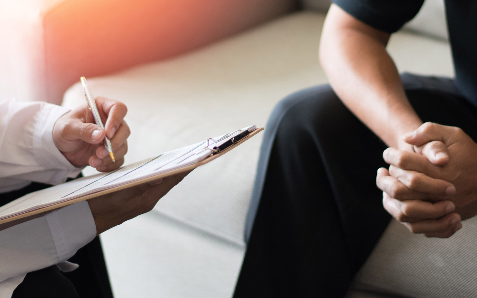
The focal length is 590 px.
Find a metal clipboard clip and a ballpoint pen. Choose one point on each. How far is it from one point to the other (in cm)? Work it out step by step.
Metal clipboard clip: at (225, 143), depth ≈ 73.5 cm
Ballpoint pen: at (97, 114), depth ≈ 90.2 cm
Offset in the image plane ≈ 20.7 cm
Depth offset = 90.2 - 73.5 = 16.7 cm
Total distance = √(offset in the image plane² + depth offset²) = √(20.7² + 16.7²) = 26.6 cm
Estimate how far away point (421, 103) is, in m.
1.111
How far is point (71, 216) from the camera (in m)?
0.837
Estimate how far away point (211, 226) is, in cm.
124.8
